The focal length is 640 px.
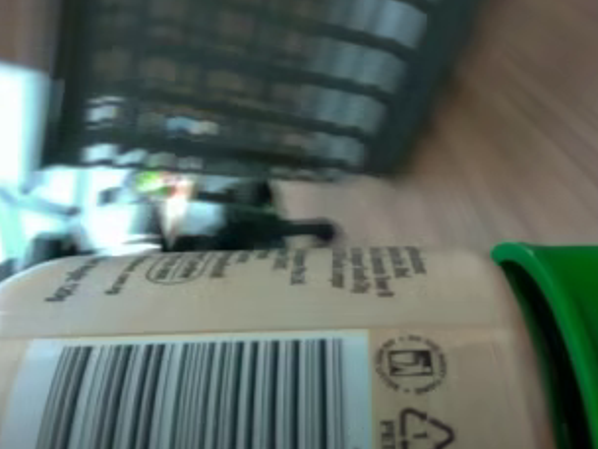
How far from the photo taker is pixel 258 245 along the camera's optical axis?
0.434 meters

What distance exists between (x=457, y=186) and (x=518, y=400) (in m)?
0.397

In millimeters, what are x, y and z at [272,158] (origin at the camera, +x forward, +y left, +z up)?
(493, 19, 49)

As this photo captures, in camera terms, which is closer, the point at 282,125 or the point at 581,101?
the point at 581,101

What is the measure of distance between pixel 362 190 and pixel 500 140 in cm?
20.4

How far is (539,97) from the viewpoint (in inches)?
14.94

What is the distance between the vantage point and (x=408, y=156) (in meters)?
0.523

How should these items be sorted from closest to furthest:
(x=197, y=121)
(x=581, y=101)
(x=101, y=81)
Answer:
(x=581, y=101) < (x=101, y=81) < (x=197, y=121)

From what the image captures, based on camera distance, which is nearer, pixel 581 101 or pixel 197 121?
pixel 581 101

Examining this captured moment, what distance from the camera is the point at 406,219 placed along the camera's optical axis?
511 mm

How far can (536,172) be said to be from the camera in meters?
0.372

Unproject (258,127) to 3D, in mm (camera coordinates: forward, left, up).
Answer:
(476, 28, 70)

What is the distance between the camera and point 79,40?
16.19 inches

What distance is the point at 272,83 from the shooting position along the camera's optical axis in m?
0.460

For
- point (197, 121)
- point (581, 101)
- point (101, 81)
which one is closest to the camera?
point (581, 101)

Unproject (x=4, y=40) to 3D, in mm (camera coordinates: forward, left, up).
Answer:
(905, 388, 243)

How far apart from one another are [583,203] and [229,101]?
0.249m

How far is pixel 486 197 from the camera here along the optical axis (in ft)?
1.356

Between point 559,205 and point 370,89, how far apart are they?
185 mm

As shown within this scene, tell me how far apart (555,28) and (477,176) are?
0.340ft

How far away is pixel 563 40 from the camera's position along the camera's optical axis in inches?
14.45

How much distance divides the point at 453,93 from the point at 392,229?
12.2cm
